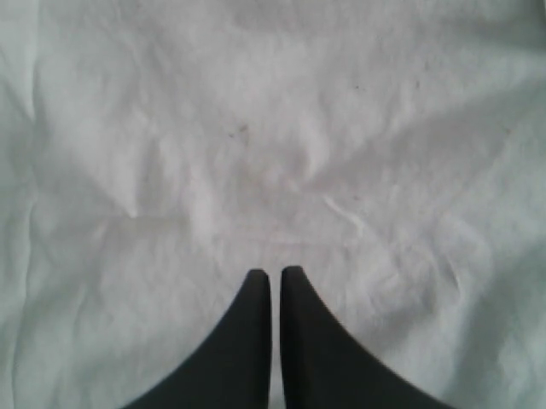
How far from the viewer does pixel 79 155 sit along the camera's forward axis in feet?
0.679

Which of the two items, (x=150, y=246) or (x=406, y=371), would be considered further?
(x=150, y=246)

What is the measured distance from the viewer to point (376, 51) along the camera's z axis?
0.165 m

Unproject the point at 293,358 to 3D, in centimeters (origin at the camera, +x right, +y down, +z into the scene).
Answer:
(0.4, 3.1, 7.6)

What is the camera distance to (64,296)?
207mm

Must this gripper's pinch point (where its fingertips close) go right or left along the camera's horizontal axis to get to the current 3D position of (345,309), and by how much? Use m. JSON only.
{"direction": "right", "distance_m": 0.027}

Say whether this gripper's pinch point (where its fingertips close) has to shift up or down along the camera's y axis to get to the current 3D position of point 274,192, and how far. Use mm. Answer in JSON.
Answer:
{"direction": "up", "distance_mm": 31}

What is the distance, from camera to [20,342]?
0.699 ft

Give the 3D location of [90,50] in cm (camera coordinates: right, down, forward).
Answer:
(-8.7, -6.6, 20.5)

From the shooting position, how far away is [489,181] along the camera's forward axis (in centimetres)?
14.9

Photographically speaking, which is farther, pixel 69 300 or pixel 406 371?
pixel 69 300

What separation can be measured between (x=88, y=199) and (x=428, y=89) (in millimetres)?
161

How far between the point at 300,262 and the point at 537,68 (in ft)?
0.358

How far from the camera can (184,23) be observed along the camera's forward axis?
7.57 inches

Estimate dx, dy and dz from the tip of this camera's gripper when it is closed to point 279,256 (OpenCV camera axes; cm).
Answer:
(0.2, -0.5, 5.4)

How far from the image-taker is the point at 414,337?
155 mm

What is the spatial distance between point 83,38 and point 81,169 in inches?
2.49

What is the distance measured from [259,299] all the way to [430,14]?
0.126 metres

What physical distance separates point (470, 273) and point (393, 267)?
0.026 m

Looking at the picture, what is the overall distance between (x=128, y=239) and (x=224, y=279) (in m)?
0.052

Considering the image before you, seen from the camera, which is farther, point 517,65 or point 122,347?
point 122,347

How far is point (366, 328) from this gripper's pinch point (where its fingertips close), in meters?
0.055

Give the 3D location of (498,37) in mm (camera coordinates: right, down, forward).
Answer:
(81, -53, 151)

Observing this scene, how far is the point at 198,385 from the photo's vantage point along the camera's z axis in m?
0.066

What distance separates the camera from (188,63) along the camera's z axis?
0.191 m
